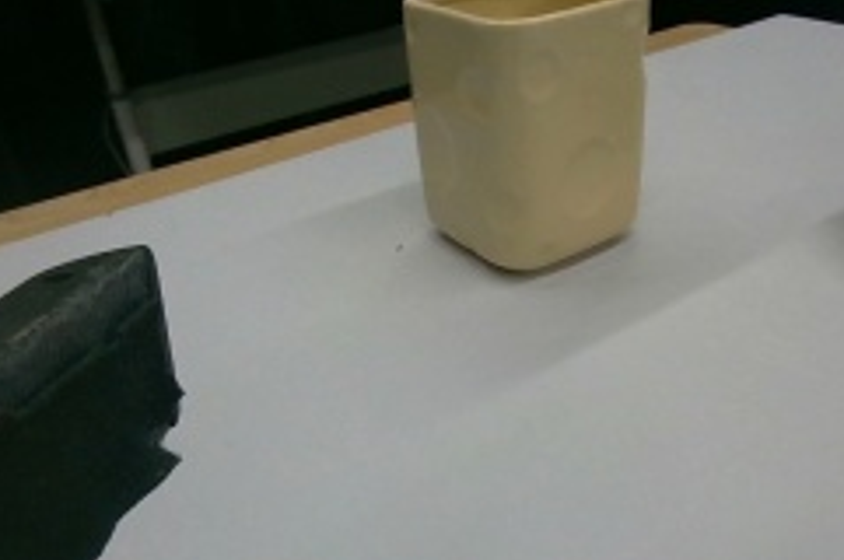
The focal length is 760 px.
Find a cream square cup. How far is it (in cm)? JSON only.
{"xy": [523, 36], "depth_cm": 27.4}
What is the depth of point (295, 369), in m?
0.289
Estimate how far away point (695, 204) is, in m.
0.389
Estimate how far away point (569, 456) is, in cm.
24.4
